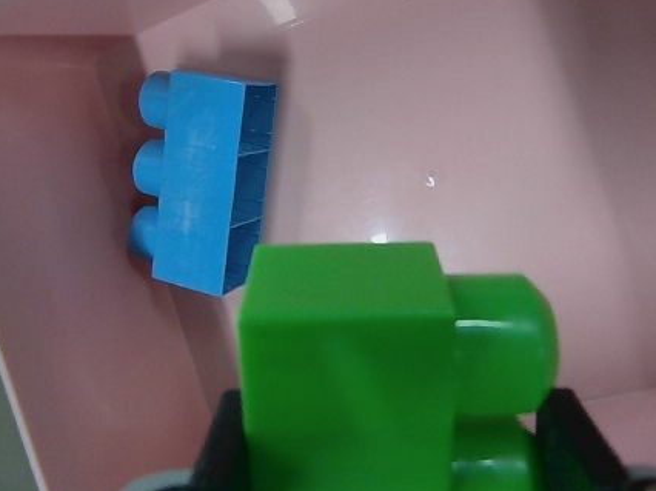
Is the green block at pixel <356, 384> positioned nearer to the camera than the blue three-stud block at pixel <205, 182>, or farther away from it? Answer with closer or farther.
Closer

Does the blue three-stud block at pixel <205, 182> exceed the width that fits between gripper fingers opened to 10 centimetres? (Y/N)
N

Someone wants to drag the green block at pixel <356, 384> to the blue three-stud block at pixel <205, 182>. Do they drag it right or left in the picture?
Left

